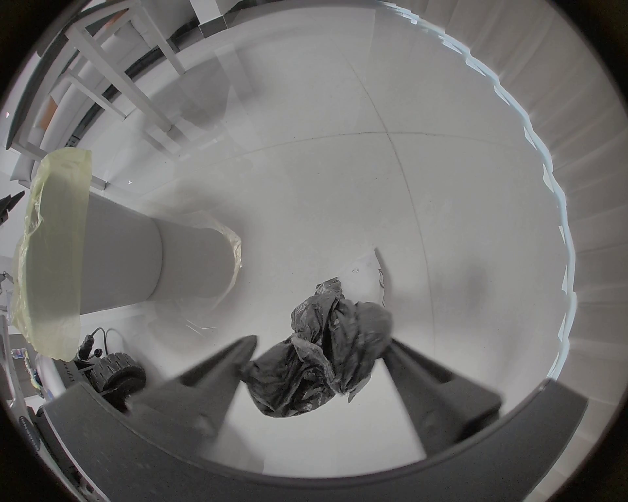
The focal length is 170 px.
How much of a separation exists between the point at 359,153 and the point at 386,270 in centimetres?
19.2

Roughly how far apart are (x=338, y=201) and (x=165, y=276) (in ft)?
1.081

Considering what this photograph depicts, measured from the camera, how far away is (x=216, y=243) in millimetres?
248

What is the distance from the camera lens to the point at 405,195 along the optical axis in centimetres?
24.1

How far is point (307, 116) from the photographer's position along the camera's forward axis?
10.46 inches

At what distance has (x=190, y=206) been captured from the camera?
0.849ft

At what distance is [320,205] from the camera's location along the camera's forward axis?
0.804 ft

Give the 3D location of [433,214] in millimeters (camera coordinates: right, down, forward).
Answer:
(193, -59, 235)

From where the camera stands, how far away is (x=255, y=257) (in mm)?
242

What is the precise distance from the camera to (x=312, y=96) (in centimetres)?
27.2

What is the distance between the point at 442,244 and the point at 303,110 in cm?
34.4

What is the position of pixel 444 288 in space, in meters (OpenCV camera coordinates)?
(0.205, 0.058, 0.223)

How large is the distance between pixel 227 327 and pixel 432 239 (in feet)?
1.140

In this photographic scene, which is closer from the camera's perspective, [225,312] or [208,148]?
[225,312]

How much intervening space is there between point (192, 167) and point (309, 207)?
0.831ft

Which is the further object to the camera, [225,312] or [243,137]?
[243,137]

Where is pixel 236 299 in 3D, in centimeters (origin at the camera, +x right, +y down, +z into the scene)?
(-11.6, 7.1, 23.7)

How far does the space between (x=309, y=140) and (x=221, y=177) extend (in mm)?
165

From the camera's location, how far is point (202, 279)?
0.244 m

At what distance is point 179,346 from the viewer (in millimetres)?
234
